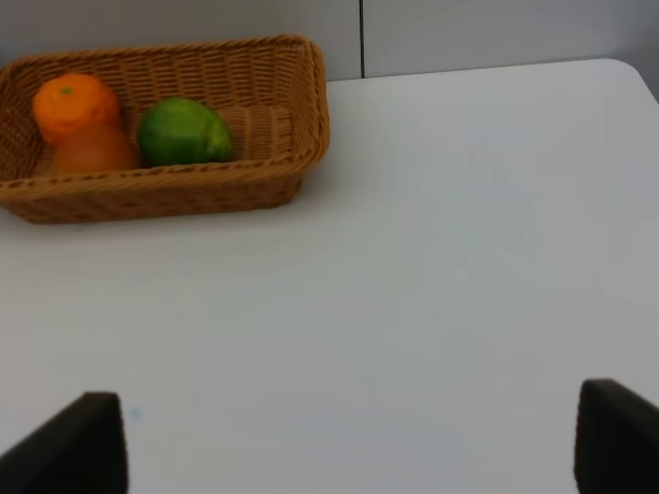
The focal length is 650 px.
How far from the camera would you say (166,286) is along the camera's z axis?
512 millimetres

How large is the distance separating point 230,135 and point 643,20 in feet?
1.444

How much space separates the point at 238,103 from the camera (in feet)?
2.217

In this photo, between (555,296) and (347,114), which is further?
(347,114)

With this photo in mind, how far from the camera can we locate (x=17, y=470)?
0.293ft

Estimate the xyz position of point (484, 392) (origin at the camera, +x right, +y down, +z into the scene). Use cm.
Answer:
(10.2, 9.6, 43.4)

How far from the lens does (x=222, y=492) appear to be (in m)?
0.395

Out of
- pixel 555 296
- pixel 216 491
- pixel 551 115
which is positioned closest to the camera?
pixel 216 491

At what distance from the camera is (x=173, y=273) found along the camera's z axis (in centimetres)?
52.2

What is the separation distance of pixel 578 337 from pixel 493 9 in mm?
361

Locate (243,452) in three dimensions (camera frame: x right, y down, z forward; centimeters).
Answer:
(-5.4, 12.9, 41.2)

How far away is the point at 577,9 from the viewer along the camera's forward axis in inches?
26.20

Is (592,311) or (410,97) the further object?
(410,97)

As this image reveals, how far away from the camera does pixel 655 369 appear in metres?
0.440

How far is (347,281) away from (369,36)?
11.63 inches

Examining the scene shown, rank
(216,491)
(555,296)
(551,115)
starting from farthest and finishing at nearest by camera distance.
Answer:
(551,115), (555,296), (216,491)

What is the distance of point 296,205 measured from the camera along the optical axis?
1.874ft

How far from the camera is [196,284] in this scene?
1.681 feet

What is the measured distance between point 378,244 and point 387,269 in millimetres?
28

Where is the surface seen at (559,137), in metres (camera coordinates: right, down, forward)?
(0.216, -0.103, 0.621)

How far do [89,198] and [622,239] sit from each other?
0.425 metres

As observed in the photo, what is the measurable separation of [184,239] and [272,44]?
0.220 meters

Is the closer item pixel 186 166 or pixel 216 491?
pixel 216 491
